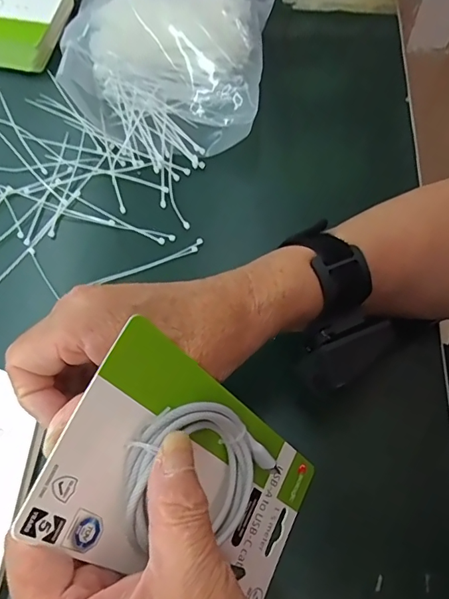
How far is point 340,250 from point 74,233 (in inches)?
8.95

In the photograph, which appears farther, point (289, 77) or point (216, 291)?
point (289, 77)

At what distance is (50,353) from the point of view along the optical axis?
0.226m

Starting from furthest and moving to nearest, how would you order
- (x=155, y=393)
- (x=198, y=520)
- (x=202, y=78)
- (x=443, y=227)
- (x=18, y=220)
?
(x=202, y=78), (x=18, y=220), (x=443, y=227), (x=155, y=393), (x=198, y=520)

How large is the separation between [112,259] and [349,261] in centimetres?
19.8

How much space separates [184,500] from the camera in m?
0.184

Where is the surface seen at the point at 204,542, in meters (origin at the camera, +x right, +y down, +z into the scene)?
(-0.008, 0.097, 0.178)

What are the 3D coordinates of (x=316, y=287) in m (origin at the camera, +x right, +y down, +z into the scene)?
(0.052, -0.006, 0.270)

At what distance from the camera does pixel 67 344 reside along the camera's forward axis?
8.78 inches

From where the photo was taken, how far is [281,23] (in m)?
0.495

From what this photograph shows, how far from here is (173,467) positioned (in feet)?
0.627

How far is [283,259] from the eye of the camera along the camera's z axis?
274mm

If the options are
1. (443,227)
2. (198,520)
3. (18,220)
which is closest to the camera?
(198,520)

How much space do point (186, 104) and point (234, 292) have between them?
0.255 meters

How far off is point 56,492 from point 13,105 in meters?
0.401

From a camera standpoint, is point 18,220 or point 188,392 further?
point 18,220

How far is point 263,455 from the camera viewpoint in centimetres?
25.7

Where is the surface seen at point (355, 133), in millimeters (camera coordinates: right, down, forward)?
(120, -149, 458)

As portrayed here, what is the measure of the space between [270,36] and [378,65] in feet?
0.347

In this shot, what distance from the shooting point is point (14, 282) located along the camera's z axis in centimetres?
38.8

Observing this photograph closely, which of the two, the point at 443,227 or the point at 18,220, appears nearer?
the point at 443,227

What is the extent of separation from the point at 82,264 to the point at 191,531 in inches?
10.37

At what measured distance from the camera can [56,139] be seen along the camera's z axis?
446 mm
